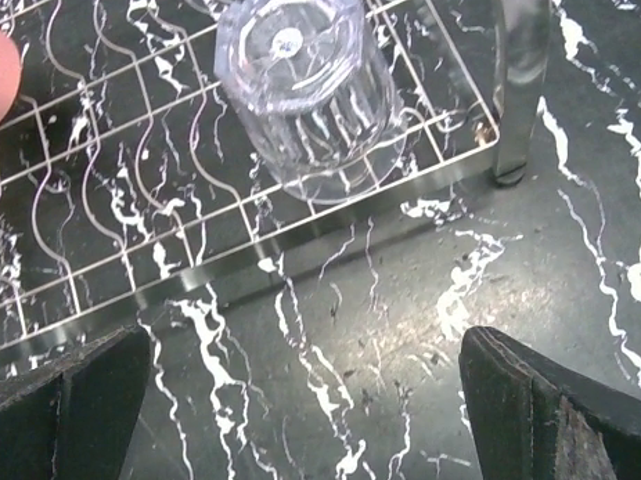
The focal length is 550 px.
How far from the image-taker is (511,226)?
32.5 cm

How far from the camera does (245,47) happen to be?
23.5 centimetres

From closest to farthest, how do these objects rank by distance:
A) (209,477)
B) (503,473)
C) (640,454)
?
(640,454) < (503,473) < (209,477)

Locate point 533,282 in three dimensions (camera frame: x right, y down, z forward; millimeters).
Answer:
(124, 25, 313)

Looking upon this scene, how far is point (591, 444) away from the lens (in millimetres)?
77

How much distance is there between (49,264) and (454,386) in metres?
0.29

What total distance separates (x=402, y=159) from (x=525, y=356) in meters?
0.25

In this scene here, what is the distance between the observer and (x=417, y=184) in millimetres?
276

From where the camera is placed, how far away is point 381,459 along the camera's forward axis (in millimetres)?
305

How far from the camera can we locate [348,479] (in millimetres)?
307

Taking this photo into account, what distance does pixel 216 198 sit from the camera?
37.6cm

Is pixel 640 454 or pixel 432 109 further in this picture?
pixel 432 109

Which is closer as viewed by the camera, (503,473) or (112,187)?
(503,473)

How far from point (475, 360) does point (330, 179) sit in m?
0.16

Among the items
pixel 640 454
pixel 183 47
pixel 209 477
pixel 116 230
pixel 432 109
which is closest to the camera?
pixel 640 454

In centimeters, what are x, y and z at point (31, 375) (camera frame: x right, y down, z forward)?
(-5.5, 2.6, 10.2)

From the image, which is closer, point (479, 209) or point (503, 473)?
point (503, 473)

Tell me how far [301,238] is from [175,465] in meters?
0.17

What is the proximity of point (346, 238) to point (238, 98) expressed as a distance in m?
0.14

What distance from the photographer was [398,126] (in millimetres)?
288

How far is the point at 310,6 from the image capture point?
0.766 ft

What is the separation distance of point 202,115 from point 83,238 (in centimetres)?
12.2

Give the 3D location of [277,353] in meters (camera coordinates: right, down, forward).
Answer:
(-0.027, 0.071, 0.337)
